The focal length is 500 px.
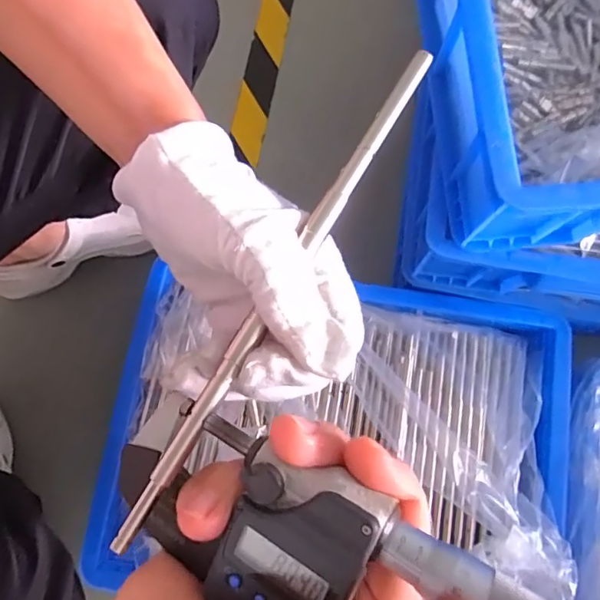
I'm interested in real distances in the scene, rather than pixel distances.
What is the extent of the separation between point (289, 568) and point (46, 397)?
640 millimetres

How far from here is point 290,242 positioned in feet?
0.571

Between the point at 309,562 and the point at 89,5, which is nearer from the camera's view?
the point at 309,562

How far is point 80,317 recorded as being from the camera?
2.270 ft

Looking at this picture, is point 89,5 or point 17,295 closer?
point 89,5

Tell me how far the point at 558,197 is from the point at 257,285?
205 millimetres

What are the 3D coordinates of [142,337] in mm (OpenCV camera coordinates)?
(-149, 36, 478)

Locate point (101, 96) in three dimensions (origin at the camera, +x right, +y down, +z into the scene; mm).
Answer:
(-84, -86, 214)

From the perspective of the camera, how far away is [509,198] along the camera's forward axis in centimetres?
29.0

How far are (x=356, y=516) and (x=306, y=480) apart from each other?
20 millimetres

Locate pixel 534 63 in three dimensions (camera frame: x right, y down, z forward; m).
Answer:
(0.181, -0.183, 0.389)

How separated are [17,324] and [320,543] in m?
0.671

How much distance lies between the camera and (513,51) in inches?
15.51

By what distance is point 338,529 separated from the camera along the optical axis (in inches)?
5.44

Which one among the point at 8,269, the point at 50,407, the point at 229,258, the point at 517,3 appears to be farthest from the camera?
the point at 50,407

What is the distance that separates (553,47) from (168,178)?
357 millimetres

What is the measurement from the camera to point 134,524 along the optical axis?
0.164m

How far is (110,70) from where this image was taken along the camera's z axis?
208 mm

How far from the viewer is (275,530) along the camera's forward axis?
0.481 ft

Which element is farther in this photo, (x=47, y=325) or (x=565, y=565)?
(x=47, y=325)

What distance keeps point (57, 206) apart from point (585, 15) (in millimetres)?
437

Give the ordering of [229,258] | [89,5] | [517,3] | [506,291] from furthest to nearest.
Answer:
[506,291] > [517,3] > [89,5] > [229,258]

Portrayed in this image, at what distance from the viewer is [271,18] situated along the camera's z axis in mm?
673
